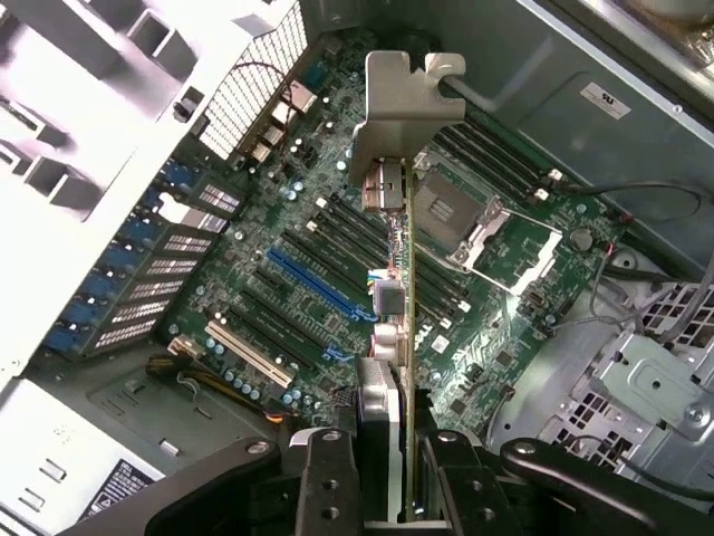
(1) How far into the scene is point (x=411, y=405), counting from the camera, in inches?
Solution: Its depth is about 5.0 in.
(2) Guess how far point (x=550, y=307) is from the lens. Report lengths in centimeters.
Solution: Point (x=550, y=307) sits about 38.5 cm away.
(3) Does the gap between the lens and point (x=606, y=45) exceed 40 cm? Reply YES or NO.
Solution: NO
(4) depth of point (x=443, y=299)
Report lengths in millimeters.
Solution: It's 383 mm away.
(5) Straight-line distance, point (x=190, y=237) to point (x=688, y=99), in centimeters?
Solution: Roughly 32.0 cm.
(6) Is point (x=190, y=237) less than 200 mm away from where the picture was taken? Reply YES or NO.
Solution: NO
